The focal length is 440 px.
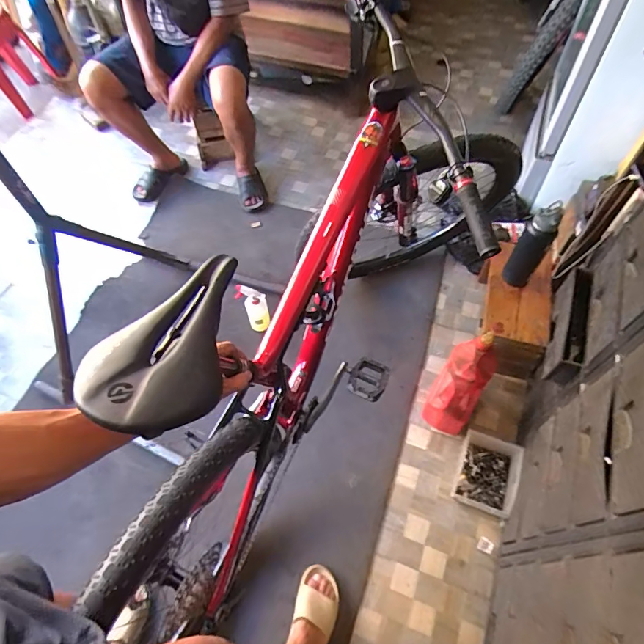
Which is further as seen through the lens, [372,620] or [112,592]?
[372,620]

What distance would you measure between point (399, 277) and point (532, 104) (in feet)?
4.41

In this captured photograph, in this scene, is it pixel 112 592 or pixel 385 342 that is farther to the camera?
pixel 385 342

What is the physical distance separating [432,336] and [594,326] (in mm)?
636

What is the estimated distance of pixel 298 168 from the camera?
2173mm

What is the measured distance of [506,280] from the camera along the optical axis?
145.1cm

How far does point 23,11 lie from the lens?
2.03 m

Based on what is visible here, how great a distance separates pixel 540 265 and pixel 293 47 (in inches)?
57.17

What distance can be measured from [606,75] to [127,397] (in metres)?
1.66

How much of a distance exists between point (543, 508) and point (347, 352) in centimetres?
73.8

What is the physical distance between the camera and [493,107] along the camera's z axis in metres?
2.19

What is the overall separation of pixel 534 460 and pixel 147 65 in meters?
1.76

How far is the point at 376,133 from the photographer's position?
819 mm

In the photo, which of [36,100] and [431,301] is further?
[36,100]

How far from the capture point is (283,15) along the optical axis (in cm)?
184.2

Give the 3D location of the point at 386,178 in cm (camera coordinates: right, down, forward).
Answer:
(15.8, -35.2, 107.3)

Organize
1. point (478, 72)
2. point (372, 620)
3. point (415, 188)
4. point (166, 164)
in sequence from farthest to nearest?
point (478, 72) > point (166, 164) > point (372, 620) > point (415, 188)

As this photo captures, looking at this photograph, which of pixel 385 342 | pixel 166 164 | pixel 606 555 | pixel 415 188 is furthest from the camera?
pixel 166 164

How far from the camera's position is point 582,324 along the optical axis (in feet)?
3.78

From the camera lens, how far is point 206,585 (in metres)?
0.87

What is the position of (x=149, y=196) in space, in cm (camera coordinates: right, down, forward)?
(-75.3, -54.8, 191.4)

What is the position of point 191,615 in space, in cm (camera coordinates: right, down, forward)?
(-25.2, 56.7, 84.5)

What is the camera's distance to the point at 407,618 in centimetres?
118.2
